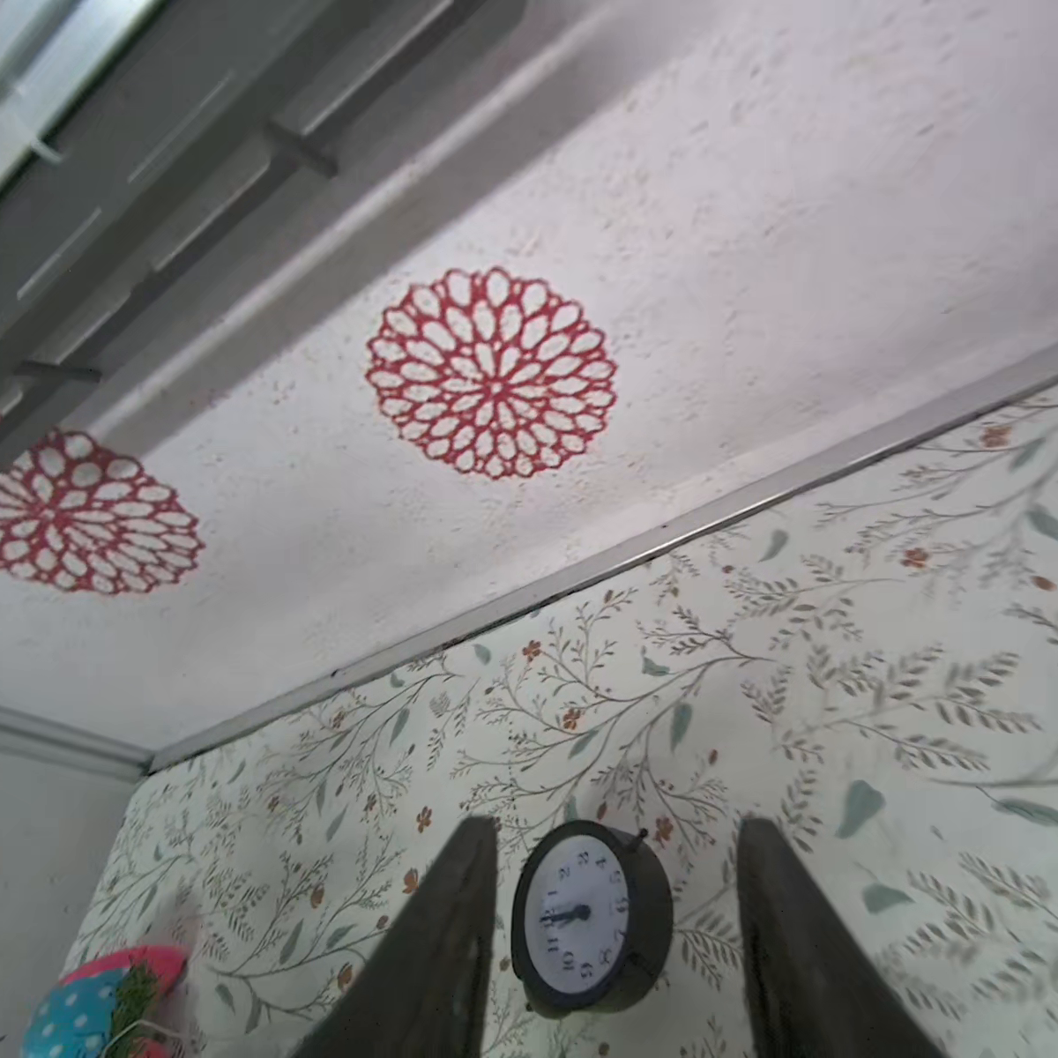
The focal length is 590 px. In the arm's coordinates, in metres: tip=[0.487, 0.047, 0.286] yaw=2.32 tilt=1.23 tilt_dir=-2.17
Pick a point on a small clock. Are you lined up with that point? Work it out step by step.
Small clock: at (591, 905)
Spot straight below the gripper: (927, 986)
Offset right in the picture ≈ -0.162 m
Offset up in the picture ≈ 0.037 m
Picture right, in the arm's axes = (cos(yaw), sin(yaw)) = (cos(2.32), sin(2.32)) = (-0.681, 0.732)
Picture up, in the arm's axes = (-sin(yaw), cos(yaw)) = (-0.732, -0.681)
Move = offset right × picture right + offset up × picture up = -0.162 × (-0.681, 0.732) + 0.037 × (-0.732, -0.681) = (0.083, -0.144) m
Target = tip + move = (0.487, 0.047) + (0.083, -0.144) = (0.570, -0.097) m
Distance to move = √(0.083² + (-0.144)²) = 0.166 m
Lined up (within 0.02 m)? 0.166 ≥ 0.02, so no
